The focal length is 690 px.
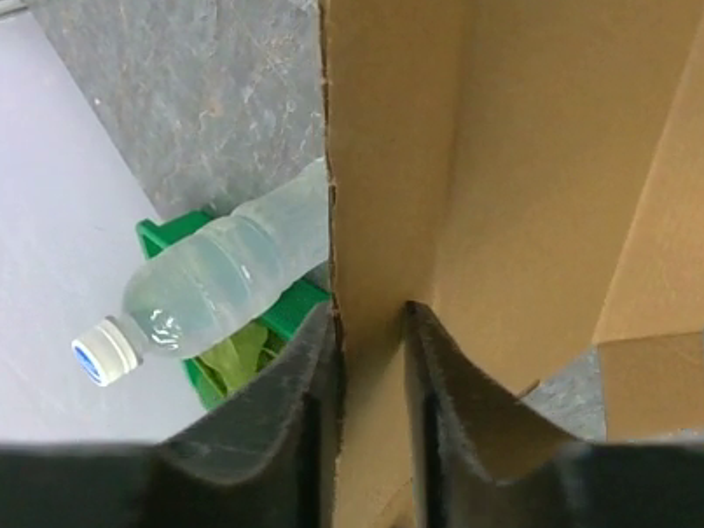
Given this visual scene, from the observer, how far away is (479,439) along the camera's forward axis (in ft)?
0.255

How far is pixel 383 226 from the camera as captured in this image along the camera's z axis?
0.448ft

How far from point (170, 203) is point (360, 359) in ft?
2.108

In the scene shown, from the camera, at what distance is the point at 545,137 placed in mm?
178

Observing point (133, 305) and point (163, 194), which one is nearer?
point (133, 305)

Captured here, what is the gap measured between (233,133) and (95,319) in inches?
13.62

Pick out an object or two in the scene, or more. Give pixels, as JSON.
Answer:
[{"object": "folded cardboard panel", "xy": [577, 76]}]

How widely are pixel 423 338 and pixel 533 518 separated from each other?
79 millimetres

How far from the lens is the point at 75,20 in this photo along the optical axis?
0.686 m

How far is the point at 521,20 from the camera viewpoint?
148 millimetres

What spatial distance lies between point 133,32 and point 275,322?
29.1 cm

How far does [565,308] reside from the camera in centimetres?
23.7

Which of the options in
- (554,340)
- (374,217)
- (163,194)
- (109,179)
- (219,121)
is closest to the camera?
(374,217)

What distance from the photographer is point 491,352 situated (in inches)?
8.09

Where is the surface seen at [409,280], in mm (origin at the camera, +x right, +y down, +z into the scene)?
(13, 4, 150)

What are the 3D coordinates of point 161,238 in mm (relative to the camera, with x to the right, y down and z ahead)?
(-178, -24, 646)

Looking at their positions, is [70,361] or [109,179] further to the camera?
[109,179]

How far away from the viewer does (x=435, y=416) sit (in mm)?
89
